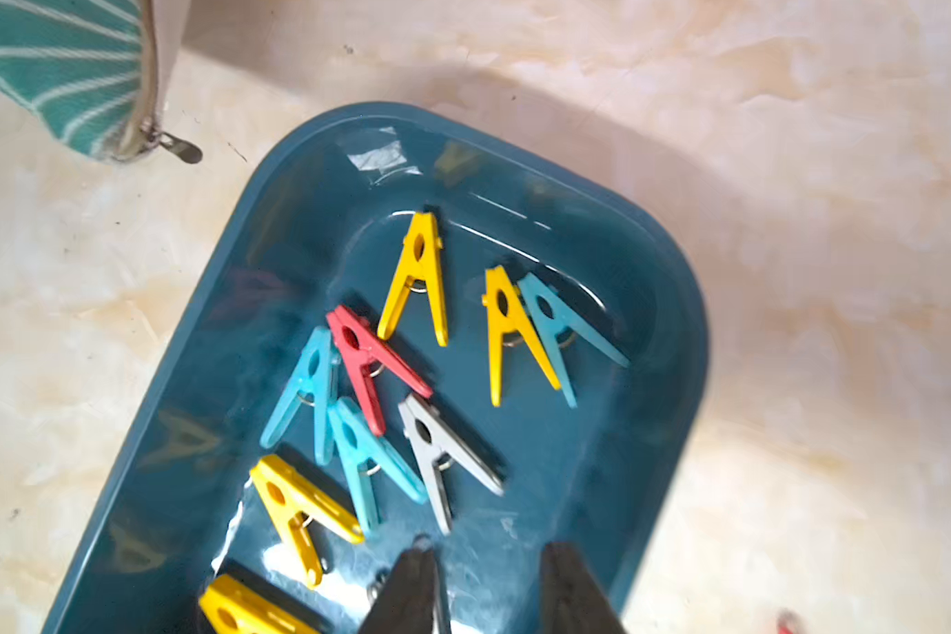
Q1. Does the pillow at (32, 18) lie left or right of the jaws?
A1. Hmm, left.

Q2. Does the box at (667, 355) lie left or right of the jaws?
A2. Hmm, right.

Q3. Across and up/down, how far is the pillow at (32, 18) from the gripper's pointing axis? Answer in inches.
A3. You'd move 5.1 in to the left and 4.0 in up.

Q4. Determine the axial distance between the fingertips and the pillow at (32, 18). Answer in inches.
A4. About 3.4 in.

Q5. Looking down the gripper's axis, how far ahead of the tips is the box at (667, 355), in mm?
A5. 87 mm ahead.

